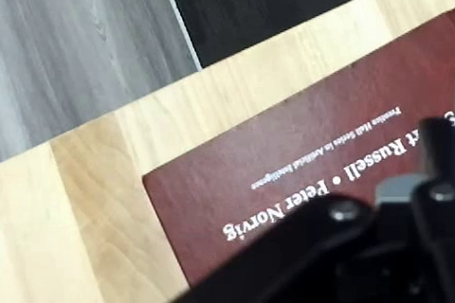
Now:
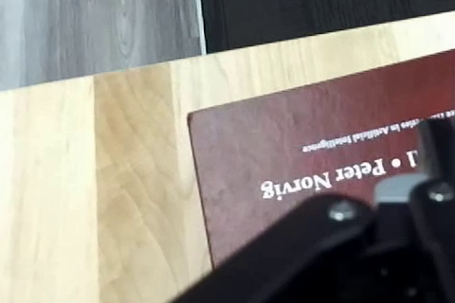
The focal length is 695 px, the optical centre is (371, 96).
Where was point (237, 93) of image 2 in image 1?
[184, 129]
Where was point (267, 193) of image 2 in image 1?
[230, 235]
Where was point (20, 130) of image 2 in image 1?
[0, 209]
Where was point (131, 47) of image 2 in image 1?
out of view
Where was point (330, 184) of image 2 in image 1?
[283, 214]
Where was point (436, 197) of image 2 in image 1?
on the gripper
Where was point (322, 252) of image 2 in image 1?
on the gripper
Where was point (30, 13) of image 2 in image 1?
out of view
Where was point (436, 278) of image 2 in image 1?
on the gripper
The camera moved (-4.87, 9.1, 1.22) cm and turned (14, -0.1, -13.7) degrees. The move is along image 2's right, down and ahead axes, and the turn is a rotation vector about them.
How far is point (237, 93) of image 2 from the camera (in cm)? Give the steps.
Match in image 1: (184, 129)
Lens distortion: small
Without the rotation = (184, 129) rotated by (-14, 0.1, 13.7) degrees = (156, 255)
Parallax in y = 255 − 93 = 162 px
Pixels from centre = 255 − 96 = 159 px
Depth = (focal length × move down − pixels from centre × move ahead) / parallax = (695 × 9.1 − 159 × 1.22) / 162 = (6324.5 − 193.98) / 162 = 6130.52 / 162 = 37.8 cm
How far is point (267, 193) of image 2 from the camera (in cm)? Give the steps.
Match in image 1: (230, 235)
Lens distortion: small
Without the rotation = (230, 235) rotated by (-14, 0.1, 13.7) degrees = (168, 381)
Parallax in y = 381 − 193 = 188 px
Pixels from centre = 381 − 96 = 285 px
Depth = (focal length × move down − pixels from centre × move ahead) / parallax = (695 × 9.1 − 285 × 1.22) / 188 = (6324.5 − 347.7) / 188 = 5976.8 / 188 = 31.8 cm
